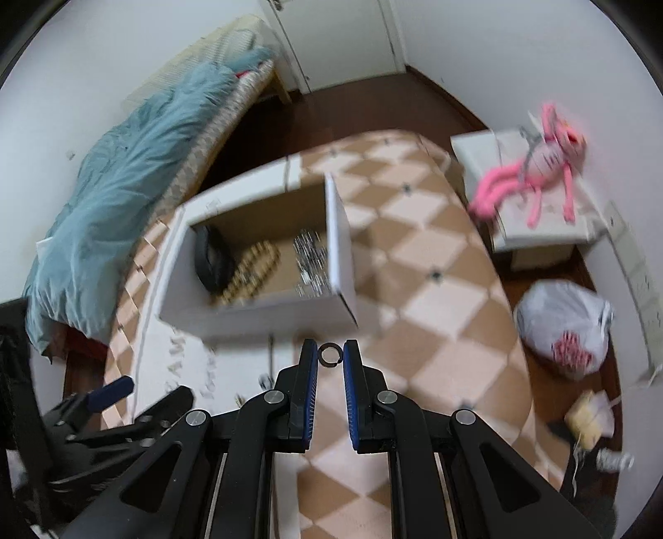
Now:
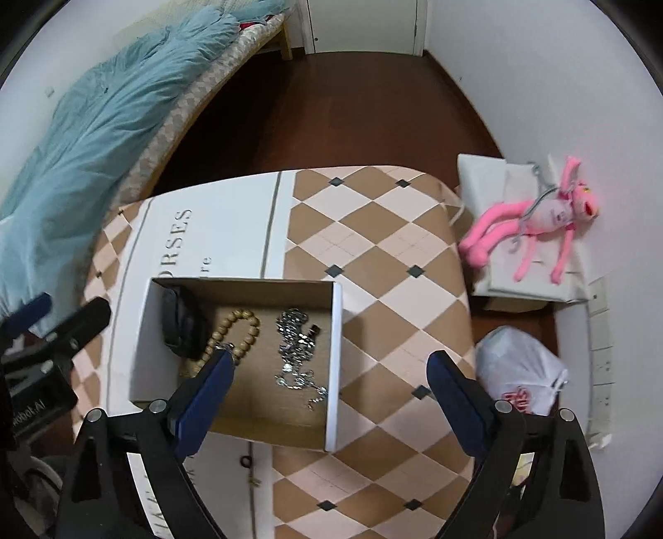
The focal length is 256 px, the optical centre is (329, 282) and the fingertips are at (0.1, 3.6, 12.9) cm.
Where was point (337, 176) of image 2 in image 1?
[333, 148]
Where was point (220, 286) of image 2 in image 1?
[242, 217]
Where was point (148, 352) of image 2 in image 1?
[181, 281]
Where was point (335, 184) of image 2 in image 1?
[333, 155]
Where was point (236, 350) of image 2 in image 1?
[259, 274]
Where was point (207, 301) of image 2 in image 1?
[233, 244]
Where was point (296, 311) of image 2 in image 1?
[308, 230]
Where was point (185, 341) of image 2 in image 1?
[214, 275]
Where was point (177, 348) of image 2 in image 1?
[207, 281]
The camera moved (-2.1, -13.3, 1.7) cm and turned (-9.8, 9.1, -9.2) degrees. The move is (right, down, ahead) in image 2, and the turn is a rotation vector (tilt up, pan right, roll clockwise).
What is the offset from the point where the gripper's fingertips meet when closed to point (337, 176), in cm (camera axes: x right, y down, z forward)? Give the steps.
In image 1: (333, 148)
Lens distortion: too large to triangulate
Depth by eye ≈ 30.5 cm
Right of the camera ≈ 1.0 cm
Down from the camera ≈ -13.3 cm
Offset = (right, down, depth) - fingertips = (1.0, -13.3, 30.5) - (0.1, 3.6, 12.9) = (0.9, -16.9, 17.6) cm
If I closed now, would that point be between the fingertips? no
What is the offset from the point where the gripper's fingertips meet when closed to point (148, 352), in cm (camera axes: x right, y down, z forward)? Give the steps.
In image 1: (181, 281)
Lens distortion: too large to triangulate
Depth by eye ≈ 18.6 cm
Right of the camera ≈ -16.6 cm
Down from the camera ≈ 6.5 cm
Offset = (right, down, depth) - fingertips = (-16.6, 6.5, 18.6) - (0.1, 3.6, 12.9) = (-16.7, 2.9, 5.7) cm
If I closed now, would that point be between the fingertips? no
